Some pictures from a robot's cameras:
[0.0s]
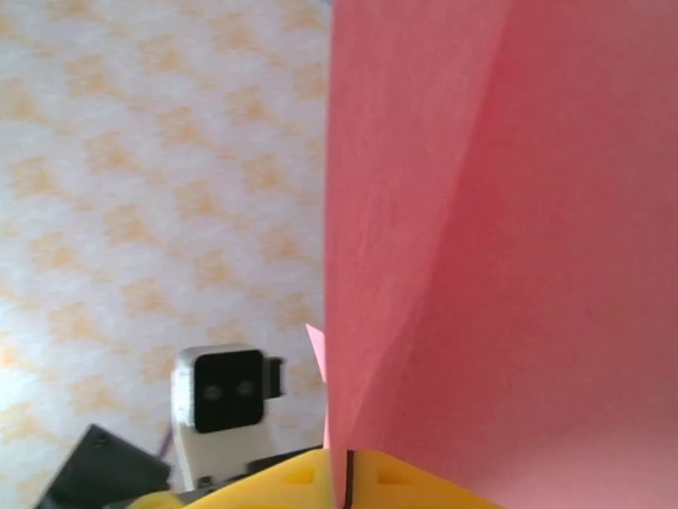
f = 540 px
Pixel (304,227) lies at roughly 74 cm from the camera.
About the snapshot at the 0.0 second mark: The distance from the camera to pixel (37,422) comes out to 68 cm.
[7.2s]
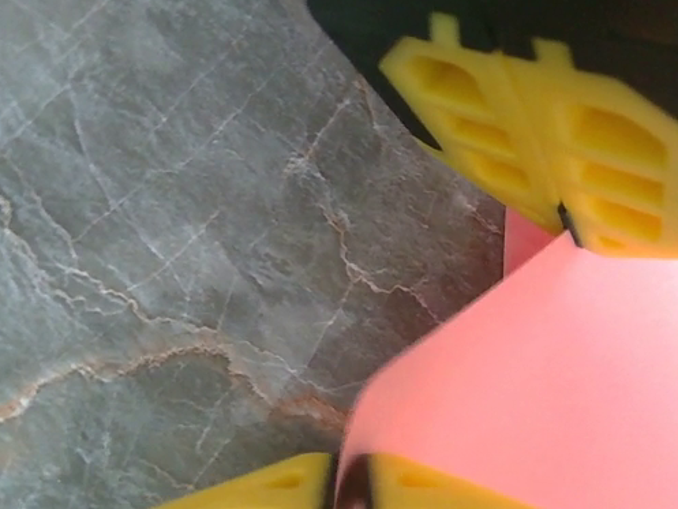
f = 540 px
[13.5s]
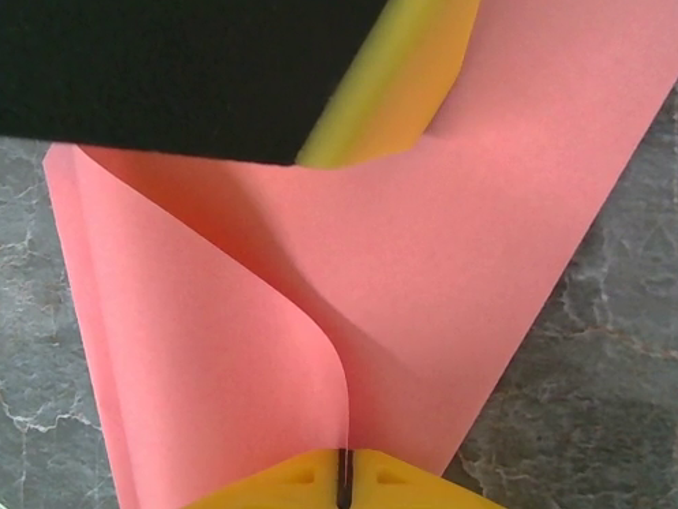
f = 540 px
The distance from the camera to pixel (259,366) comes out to 10 cm.
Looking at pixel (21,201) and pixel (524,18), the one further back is pixel (21,201).
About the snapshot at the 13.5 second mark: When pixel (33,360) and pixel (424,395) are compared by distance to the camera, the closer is pixel (424,395).
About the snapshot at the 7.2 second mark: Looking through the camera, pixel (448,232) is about 12 cm away.
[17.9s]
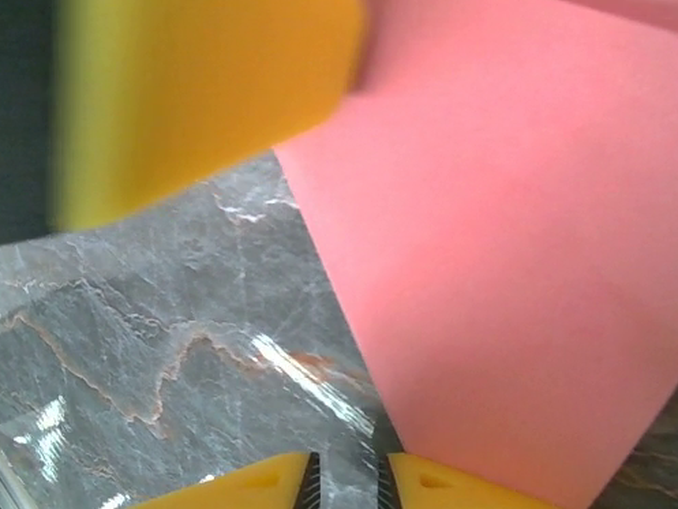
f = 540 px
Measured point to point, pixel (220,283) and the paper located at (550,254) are 7 cm apart.
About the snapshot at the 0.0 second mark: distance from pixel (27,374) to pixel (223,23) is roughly 52 cm
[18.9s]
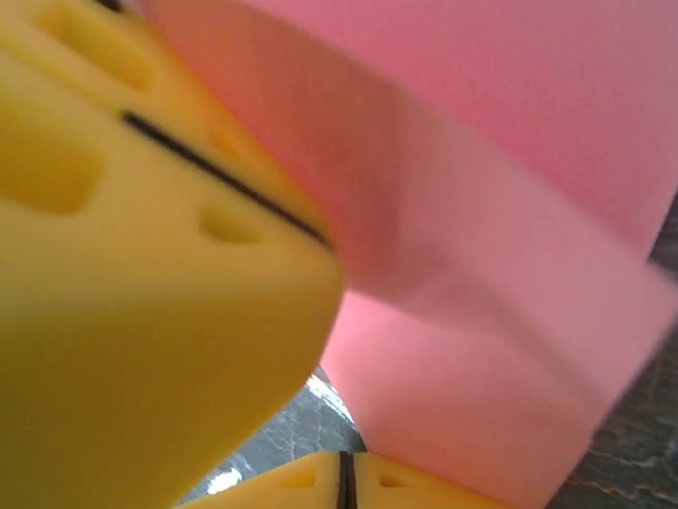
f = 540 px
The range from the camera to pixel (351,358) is 8 cm.
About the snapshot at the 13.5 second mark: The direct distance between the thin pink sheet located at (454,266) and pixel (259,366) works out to 4 cm.
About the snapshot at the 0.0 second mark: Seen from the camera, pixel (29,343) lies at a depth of 68 cm.
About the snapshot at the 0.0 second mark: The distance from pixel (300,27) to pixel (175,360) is 48 cm.
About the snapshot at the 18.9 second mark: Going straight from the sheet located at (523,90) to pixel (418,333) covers 3 cm.
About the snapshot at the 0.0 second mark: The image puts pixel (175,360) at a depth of 71 cm.
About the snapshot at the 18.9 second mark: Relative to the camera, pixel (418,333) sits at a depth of 7 cm.
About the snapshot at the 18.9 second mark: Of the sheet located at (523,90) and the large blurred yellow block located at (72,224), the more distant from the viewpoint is the sheet.
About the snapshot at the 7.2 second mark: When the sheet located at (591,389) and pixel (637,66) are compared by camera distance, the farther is the sheet located at (591,389).
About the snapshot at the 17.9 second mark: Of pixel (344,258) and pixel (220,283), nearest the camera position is pixel (344,258).
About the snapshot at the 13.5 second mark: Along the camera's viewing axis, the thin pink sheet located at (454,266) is 9 cm out.
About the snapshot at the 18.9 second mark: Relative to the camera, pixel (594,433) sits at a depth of 6 cm.
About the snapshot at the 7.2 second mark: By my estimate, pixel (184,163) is 11 cm from the camera.
